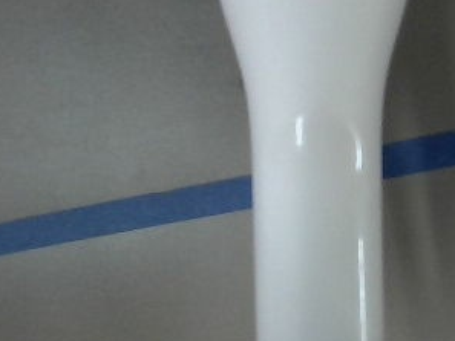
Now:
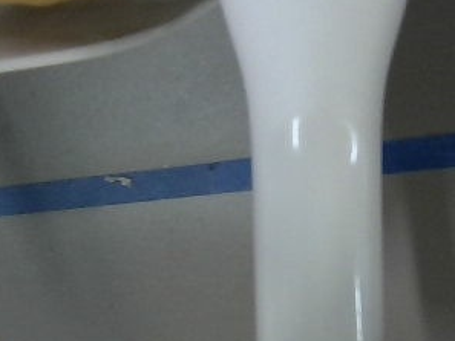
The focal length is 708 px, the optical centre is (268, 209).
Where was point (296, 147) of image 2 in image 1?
moved
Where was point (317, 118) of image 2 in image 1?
moved
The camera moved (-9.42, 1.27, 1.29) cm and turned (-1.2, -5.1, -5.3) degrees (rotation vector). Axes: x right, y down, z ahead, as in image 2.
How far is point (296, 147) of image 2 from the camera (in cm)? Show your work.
Same point in image 1: it moved, so can't triangulate
Estimated depth ≈ 12.3 cm
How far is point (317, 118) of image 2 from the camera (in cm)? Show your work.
Same point in image 1: it moved, so can't triangulate
Estimated depth ≈ 12.2 cm
